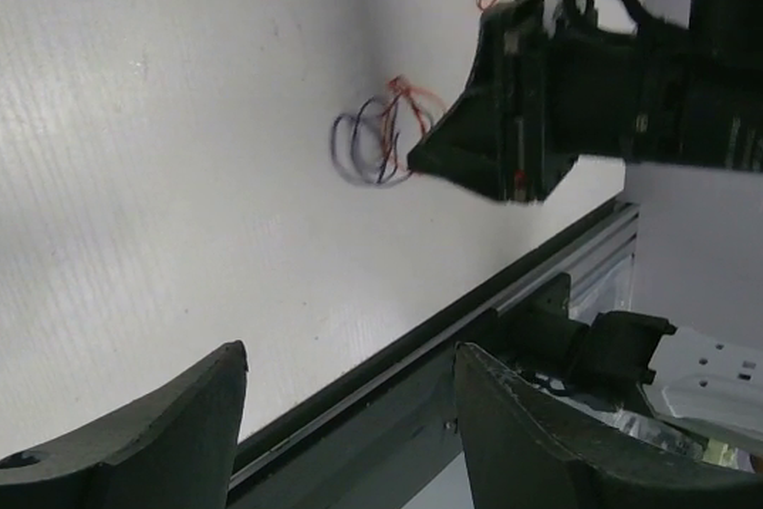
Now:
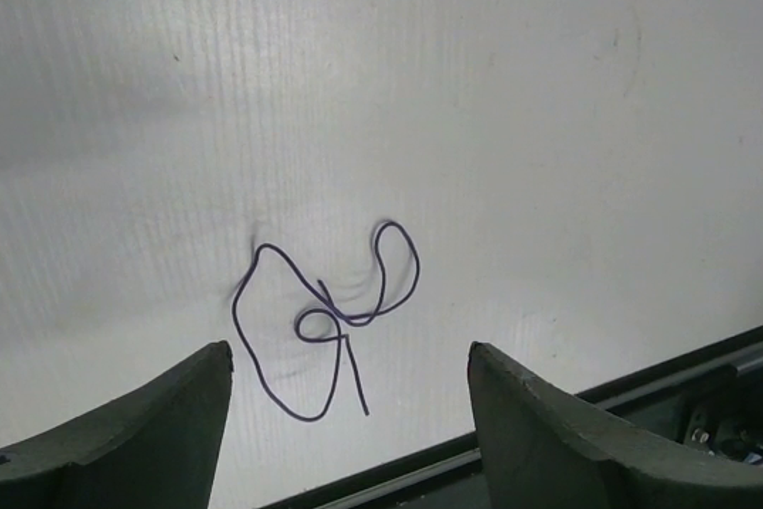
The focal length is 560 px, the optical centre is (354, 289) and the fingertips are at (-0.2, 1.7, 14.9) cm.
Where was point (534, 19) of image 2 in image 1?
[181, 16]
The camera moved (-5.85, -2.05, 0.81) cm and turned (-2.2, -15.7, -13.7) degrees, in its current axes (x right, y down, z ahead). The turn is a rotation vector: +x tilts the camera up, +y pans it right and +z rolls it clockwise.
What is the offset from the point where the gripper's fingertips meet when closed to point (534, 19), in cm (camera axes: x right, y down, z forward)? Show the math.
Same point in image 1: (181, 16)
Lens distortion: small
With the camera's turn undone = (181, 16) rotated by (2.2, 15.7, 13.7) degrees = (407, -17)
Shift in x = 407 - 534 = -127 px
Pixels from centre = 407 - 354 = 53 px
Depth = (focal length * move right - pixels from centre * move ahead) / shift = (560 * (-5.85) - 53 * 0.81) / (-127) = (-3276 - 42.93) / (-127) = -3318.93 / (-127) = 26.1 cm
Right of the camera ≈ 8.5 cm
Down from the camera ≈ -12.7 cm
Offset = (right, down, depth) - fingertips = (8.5, -12.7, 26.1) - (-0.2, 1.7, 14.9) = (8.7, -14.4, 11.2) cm
Would closing now pinch that exact spot? no
